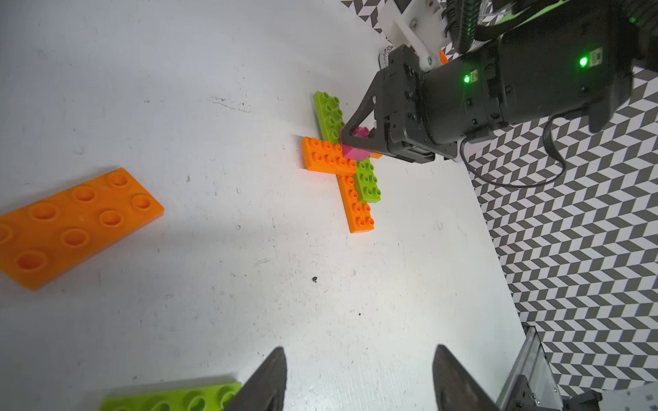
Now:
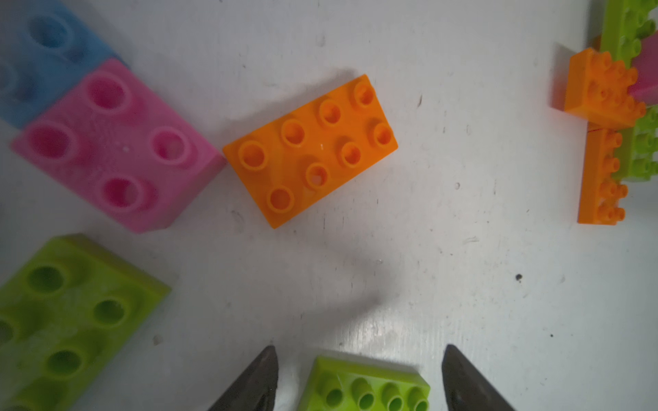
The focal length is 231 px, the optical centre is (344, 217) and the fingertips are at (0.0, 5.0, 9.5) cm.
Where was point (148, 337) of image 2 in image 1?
out of view
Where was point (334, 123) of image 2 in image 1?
[89, 201]
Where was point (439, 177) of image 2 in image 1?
[218, 224]
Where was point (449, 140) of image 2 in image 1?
[222, 199]
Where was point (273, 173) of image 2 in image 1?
[20, 243]
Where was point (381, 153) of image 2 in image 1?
[147, 215]
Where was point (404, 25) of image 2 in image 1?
[162, 136]
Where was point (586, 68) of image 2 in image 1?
[307, 146]
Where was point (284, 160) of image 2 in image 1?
[35, 233]
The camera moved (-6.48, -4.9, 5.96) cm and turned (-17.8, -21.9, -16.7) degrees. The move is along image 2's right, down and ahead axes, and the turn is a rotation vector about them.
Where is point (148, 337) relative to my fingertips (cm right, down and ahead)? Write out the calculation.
Match in image 1: out of view, so can't triangulate
Depth by eye ≈ 8.2 cm
Right of the camera ≈ -7.0 cm
Down from the camera ≈ 4.0 cm
From the fingertips = (right, down, depth) - fingertips = (-7.0, 4.0, 8.2) - (0.0, 5.0, 9.5) = (-7.0, -1.0, -1.3) cm
Between the fingers? no
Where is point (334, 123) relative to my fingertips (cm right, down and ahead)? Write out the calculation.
Match in image 1: (89, 201)
Lens distortion: small
Without the rotation = (89, 201) rotated by (17.8, 21.9, 16.7) degrees = (237, 89)
Disparity in x = 237 - 334 = -97 px
Pixels from centre = 237 - 344 = -107 px
Depth = (focal length · move right - pixels from centre · move ahead) / disparity = (231 · (-6.48) - (-107) · 5.96) / (-97) = (-1496.88 - (-637.72)) / (-97) = -859.16 / (-97) = 8.9 cm
Right of the camera ≈ -0.4 cm
Down from the camera ≈ -3.4 cm
From the fingertips = (right, down, depth) - fingertips = (-0.4, -3.4, 8.9) - (0.0, 5.0, 9.5) = (-0.4, -8.4, -0.6) cm
Between the fingers? no
